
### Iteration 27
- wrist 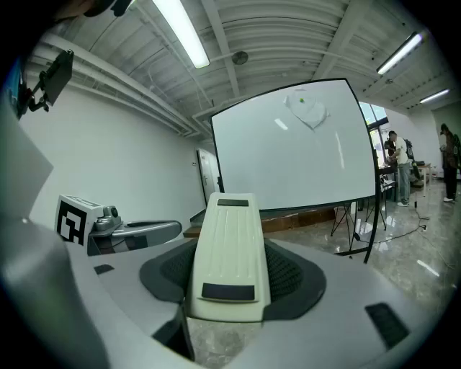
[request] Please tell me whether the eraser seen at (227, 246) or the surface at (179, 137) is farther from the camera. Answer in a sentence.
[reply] Comparing how far the eraser seen at (227, 246) and the surface at (179, 137) are from the camera, the farther is the surface at (179, 137).
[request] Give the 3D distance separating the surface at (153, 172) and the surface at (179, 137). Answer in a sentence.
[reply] The distance of the surface at (153, 172) from the surface at (179, 137) is about 131.9 cm.

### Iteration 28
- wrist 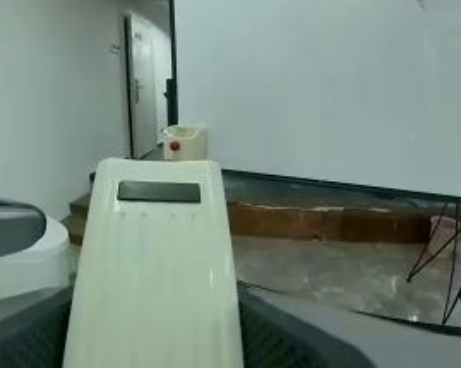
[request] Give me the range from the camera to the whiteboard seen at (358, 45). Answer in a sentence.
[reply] The distance from the camera to the whiteboard seen at (358, 45) is 64.4 cm.
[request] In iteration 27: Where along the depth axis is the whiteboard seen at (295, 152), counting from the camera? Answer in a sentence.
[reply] The z-distance from the camera to the whiteboard seen at (295, 152) is 65.5 cm.
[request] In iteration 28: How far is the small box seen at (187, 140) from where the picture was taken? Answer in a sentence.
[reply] Relative to the camera, the small box seen at (187, 140) sits at a depth of 79.6 cm.
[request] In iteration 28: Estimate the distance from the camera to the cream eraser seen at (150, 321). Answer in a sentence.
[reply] The photo places the cream eraser seen at (150, 321) at a depth of 8.0 cm.
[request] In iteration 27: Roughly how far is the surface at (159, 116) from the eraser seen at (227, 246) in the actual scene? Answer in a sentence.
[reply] The estimated distance from the eraser seen at (227, 246) to the surface at (159, 116) is 252.4 cm.
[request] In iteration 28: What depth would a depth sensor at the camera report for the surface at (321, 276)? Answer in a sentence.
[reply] The surface at (321, 276) sits 170.5 cm from the camera.
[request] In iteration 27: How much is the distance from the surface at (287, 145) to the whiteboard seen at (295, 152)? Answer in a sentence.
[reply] The distance from the surface at (287, 145) to the whiteboard seen at (295, 152) is 7.6 cm.
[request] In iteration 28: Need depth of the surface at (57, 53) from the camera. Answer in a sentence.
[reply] From the lens, the surface at (57, 53) is about 176.1 cm away.
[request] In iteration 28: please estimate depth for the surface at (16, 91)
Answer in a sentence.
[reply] The camera sees the surface at (16, 91) at a depth of 140.7 cm.
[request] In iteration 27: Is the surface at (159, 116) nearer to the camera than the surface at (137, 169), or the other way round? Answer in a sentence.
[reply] Looking at the surface at (137, 169) and the surface at (159, 116), what sits nearer the lens is the surface at (137, 169).
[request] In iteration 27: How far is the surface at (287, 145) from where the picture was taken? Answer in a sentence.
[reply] The photo places the surface at (287, 145) at a depth of 67.3 cm.
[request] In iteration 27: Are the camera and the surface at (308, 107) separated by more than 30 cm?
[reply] Yes.
